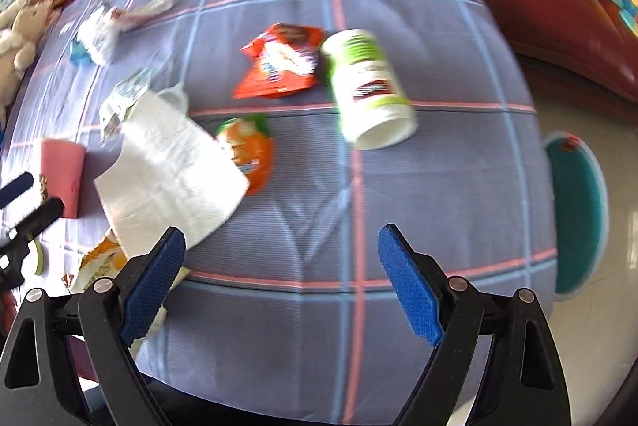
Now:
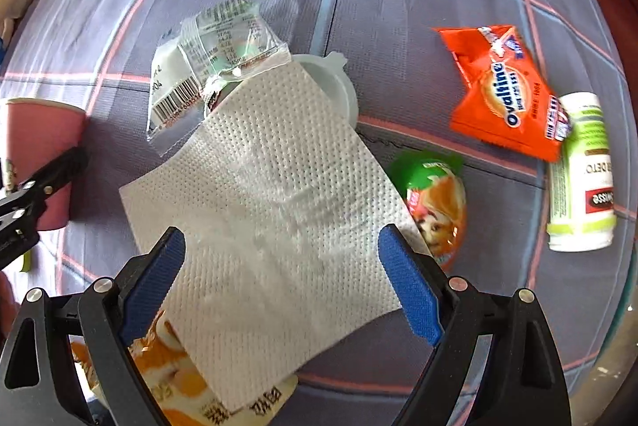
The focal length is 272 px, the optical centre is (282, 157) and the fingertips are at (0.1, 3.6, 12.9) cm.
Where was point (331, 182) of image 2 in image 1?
[180, 143]
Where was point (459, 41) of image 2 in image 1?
[253, 49]
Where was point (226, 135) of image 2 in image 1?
[134, 135]
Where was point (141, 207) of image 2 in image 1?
[106, 186]
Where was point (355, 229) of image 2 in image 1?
[198, 166]
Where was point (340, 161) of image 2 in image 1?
[180, 131]
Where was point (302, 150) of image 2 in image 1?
[163, 131]
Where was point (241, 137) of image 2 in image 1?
[139, 135]
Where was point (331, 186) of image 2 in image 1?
[180, 144]
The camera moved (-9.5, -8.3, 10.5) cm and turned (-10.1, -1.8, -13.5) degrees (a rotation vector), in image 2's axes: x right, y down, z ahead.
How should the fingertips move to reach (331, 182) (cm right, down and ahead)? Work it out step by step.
Same point in image 1: (180, 143)
Lens distortion: too large to triangulate
Estimated depth ≈ 11.7 cm
Right of the camera = (x − centre x) × depth ÷ focal length = (331 − 282) × 11.7 ÷ 272 = 2.1 cm
Down from the camera = (y − centre y) × depth ÷ focal length = (182 − 157) × 11.7 ÷ 272 = 1.1 cm
From the fingertips = (right, down, depth) − fingertips = (2.1, 1.1, 11.7) − (0.1, 3.6, 12.9) = (2.0, -2.5, -1.2) cm
Would the fingertips close on that exact spot? no
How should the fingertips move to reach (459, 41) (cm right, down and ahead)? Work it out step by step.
Same point in image 1: (253, 49)
Lens distortion: too large to triangulate
Estimated depth ≈ 12.4 cm
Right of the camera ≈ 10.5 cm
Down from the camera ≈ -6.8 cm
From the fingertips = (right, down, depth) − fingertips = (10.5, -6.8, 12.4) − (0.1, 3.6, 12.9) = (10.4, -10.4, -0.5) cm
Would the fingertips close on that exact spot? no
